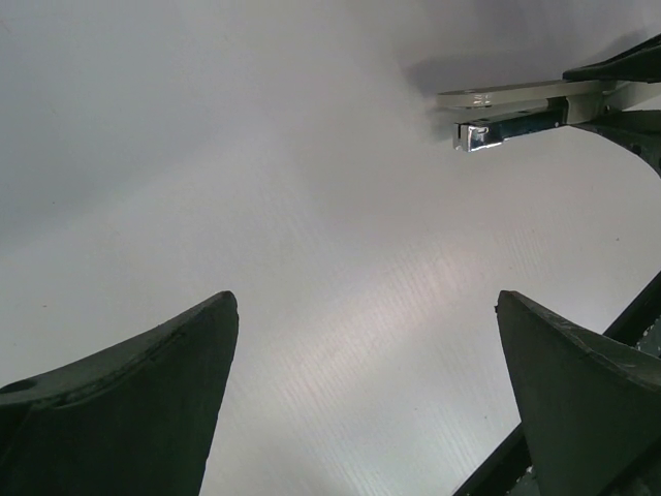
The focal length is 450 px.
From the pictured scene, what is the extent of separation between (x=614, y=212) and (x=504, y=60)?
0.18 meters

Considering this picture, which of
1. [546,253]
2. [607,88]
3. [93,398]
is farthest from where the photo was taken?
[546,253]

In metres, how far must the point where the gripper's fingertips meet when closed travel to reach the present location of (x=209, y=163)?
0.13

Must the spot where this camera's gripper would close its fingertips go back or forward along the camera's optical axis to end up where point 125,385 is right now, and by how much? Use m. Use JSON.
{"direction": "back", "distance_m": 0.064}

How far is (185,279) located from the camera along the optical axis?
0.778 feet

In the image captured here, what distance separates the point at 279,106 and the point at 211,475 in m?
0.21

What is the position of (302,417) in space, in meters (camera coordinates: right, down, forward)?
(-0.016, 0.102, 0.268)

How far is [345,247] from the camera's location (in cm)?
27.5

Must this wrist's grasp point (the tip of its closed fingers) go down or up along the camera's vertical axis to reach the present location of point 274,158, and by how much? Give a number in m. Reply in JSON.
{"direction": "up", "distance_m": 0.068}

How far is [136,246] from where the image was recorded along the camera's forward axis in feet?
0.74

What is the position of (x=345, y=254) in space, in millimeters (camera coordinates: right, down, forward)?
(10, 4, 275)

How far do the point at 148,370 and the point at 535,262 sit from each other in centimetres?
32.5

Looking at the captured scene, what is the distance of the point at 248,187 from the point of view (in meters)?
0.25

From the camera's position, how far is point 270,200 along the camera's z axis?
254 millimetres

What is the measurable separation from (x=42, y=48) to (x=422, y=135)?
207 mm

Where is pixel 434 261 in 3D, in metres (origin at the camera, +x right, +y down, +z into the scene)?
(0.072, 0.010, 0.304)

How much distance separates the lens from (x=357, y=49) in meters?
0.27

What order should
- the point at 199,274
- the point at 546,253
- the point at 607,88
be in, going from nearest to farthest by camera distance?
the point at 199,274 → the point at 607,88 → the point at 546,253

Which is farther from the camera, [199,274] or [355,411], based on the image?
[355,411]

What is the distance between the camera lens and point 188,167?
23.5 cm

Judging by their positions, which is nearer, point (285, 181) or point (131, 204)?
point (131, 204)

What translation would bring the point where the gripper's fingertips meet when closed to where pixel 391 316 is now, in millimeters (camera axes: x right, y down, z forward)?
(28, 27, 143)

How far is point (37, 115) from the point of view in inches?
8.18

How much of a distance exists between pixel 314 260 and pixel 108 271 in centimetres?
10.6

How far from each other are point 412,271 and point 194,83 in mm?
171

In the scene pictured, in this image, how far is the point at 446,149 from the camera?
0.30m

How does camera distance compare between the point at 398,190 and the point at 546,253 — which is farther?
the point at 546,253
